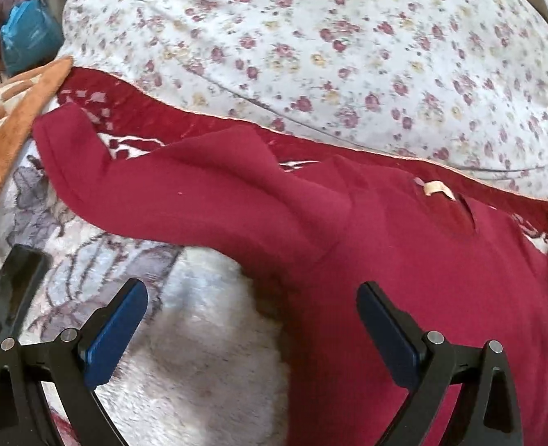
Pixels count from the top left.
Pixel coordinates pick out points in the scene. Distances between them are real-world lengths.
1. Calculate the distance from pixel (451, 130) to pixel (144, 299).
About 48.0cm, straight-line.
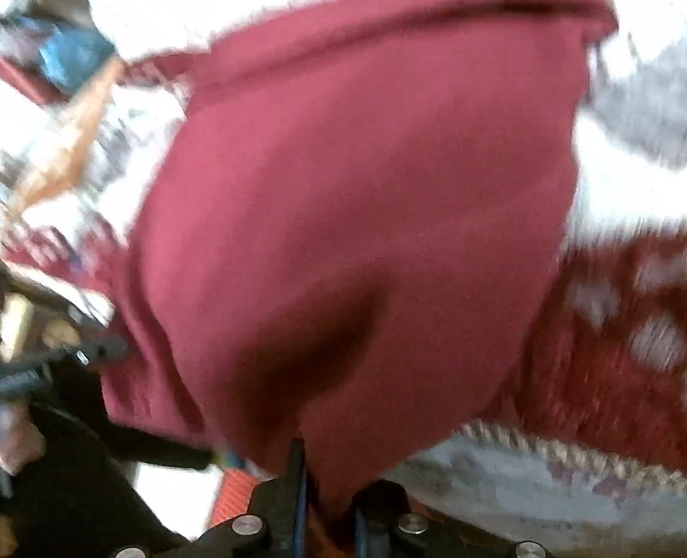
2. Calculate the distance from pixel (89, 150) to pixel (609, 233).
About 70.0cm, straight-line.
